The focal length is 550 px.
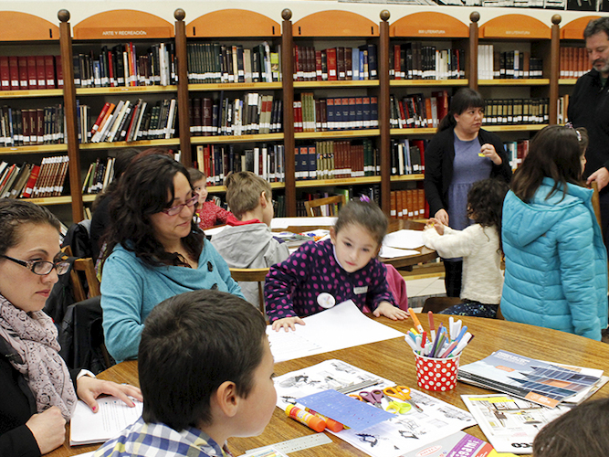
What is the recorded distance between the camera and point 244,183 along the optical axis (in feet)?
9.23

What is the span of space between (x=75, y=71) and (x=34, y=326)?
3523 millimetres

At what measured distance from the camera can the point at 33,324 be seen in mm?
1193

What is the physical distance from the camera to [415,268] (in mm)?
4877

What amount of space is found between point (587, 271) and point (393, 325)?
824 mm

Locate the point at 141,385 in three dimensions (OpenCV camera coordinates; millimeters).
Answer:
(-217, 210, 733)

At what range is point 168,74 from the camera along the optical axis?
4284 millimetres

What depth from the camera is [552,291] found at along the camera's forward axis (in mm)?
2034

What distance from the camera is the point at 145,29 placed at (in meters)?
4.19

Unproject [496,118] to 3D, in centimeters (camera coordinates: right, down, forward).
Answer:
(179, -103, 510)

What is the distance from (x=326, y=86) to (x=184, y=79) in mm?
1159

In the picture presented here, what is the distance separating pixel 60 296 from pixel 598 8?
18.7ft

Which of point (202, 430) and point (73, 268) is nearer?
point (202, 430)

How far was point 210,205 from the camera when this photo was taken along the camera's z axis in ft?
12.4

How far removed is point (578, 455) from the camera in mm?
470

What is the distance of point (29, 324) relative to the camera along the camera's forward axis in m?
1.18

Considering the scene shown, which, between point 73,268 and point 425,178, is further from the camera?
point 425,178

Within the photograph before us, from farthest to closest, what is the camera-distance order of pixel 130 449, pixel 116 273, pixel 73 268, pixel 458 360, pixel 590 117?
pixel 590 117
pixel 73 268
pixel 116 273
pixel 458 360
pixel 130 449

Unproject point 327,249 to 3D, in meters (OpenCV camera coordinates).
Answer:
(0.08, 0.07, 1.86)

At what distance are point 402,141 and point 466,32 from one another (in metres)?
1.09

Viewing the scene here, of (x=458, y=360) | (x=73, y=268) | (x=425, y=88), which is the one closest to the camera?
(x=458, y=360)

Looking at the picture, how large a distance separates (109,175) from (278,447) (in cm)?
378

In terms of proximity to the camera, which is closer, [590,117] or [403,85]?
[590,117]
